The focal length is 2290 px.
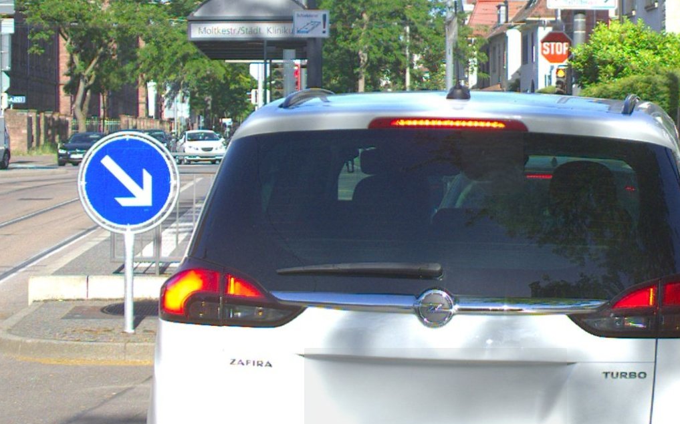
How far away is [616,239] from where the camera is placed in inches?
245

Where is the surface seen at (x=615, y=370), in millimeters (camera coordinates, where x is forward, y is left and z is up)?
(6193, -746, -429)

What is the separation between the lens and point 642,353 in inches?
244

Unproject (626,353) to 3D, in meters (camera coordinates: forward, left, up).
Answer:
(6.19, -0.78, -0.38)

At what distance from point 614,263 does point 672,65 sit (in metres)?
51.1

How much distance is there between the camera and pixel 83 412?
1216 cm

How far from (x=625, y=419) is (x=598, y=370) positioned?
170mm

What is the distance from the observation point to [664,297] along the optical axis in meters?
6.20

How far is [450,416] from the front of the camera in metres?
6.38

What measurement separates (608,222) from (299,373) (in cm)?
94

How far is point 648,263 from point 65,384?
7.61m

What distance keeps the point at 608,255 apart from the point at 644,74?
51.4m

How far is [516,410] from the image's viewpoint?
21.0ft

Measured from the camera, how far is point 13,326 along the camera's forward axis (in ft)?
56.4

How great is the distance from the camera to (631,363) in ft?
20.4

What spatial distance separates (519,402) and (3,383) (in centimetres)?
752

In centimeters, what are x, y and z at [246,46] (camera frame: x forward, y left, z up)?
(3502, 143, 251)

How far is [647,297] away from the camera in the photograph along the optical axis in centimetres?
618
